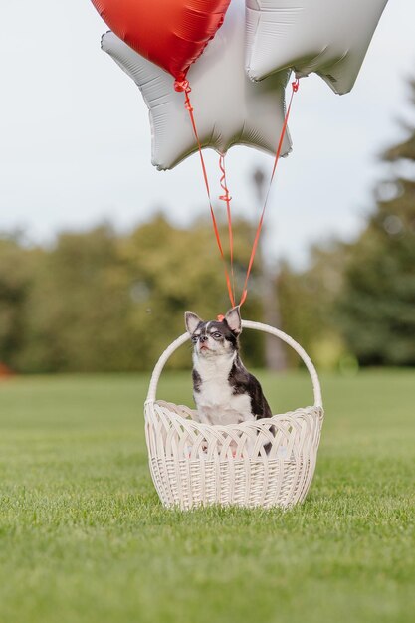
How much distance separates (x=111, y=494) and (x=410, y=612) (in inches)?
126

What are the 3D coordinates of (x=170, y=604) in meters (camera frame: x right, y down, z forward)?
(-0.12, 0.92, 2.78)

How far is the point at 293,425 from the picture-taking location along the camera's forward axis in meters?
4.66

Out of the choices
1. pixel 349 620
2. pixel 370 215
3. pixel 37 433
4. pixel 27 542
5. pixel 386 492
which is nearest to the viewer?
pixel 349 620

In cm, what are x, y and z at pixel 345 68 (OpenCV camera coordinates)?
(81, -143, 518)

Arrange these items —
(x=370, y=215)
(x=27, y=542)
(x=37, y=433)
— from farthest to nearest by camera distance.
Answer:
(x=370, y=215), (x=37, y=433), (x=27, y=542)

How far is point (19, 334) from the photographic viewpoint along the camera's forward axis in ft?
141

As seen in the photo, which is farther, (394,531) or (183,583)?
(394,531)

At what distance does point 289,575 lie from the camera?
3141mm

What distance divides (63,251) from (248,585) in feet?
138

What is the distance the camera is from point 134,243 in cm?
4366

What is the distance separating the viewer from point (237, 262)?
40719 mm

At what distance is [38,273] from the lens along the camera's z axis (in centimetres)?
4331

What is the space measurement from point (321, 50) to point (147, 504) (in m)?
2.74

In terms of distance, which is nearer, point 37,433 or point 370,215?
point 37,433

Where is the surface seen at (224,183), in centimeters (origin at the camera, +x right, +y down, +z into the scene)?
(11, -81, 562)

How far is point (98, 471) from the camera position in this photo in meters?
7.33

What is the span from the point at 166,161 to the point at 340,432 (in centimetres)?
714

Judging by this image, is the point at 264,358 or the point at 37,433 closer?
the point at 37,433

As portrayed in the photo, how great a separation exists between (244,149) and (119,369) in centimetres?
3675

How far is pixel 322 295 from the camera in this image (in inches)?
1769

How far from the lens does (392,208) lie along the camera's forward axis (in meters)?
38.3

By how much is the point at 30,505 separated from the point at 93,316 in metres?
37.6
